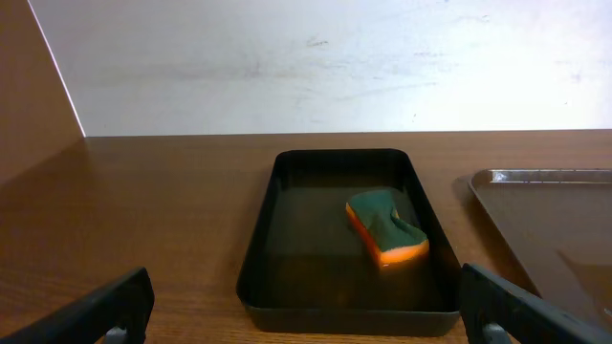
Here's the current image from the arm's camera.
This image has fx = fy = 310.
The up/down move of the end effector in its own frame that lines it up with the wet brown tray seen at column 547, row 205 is 135 millimetres down.
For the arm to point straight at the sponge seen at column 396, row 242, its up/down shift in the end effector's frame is 124 millimetres down.
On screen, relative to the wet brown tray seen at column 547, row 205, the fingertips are lower.
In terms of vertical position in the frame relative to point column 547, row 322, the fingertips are further up.
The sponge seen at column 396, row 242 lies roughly 232 millimetres from the fingertips.
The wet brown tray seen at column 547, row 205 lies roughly 420 millimetres from the fingertips.
